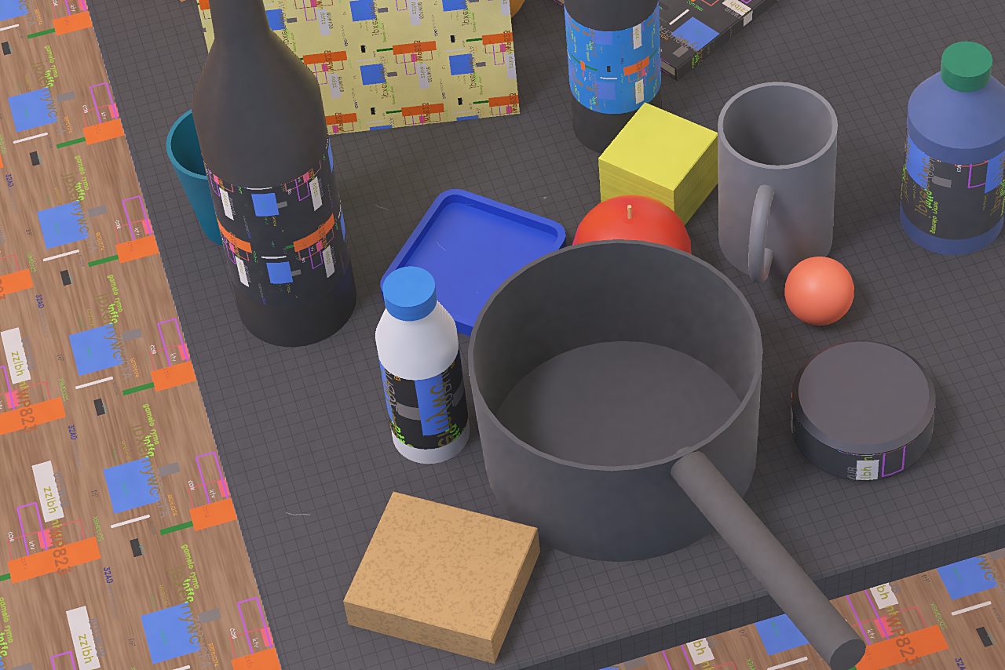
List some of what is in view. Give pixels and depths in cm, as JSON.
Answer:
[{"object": "box", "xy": [443, 577], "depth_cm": 149.4}, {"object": "pot", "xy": [632, 396], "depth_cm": 159.3}]

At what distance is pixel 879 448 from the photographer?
1.521m

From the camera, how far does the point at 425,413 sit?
1537mm

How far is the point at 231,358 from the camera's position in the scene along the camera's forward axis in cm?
163.9

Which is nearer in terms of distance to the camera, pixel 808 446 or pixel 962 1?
pixel 808 446

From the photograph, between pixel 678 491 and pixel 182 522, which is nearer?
pixel 678 491

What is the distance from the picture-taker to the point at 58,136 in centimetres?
307.7

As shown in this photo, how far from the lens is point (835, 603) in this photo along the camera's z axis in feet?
8.526

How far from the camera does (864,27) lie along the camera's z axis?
1.782 m

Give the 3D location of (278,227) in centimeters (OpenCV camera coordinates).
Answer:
(-13.4, -6.4, 155.2)

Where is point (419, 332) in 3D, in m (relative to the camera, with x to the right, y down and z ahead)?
(-0.047, -0.002, 1.491)

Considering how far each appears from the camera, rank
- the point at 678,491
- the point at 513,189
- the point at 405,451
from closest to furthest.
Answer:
the point at 678,491, the point at 405,451, the point at 513,189

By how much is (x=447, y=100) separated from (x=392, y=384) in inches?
11.15

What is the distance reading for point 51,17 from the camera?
3.205 metres

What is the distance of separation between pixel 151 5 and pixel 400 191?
0.858ft

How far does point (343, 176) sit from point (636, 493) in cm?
37.3

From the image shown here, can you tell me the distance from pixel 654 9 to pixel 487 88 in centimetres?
14.4

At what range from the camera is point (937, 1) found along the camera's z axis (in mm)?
1793
